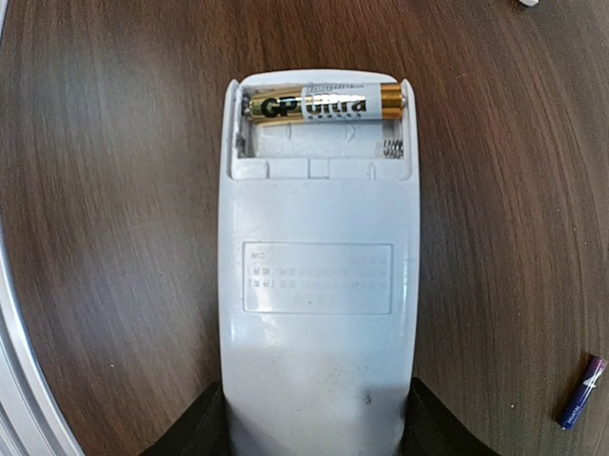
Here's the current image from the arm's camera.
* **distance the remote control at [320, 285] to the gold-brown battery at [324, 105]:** 1.9 in
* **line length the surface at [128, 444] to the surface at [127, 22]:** 6.6 in
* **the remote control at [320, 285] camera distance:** 3.2 in
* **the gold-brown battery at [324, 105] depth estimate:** 3.2 in
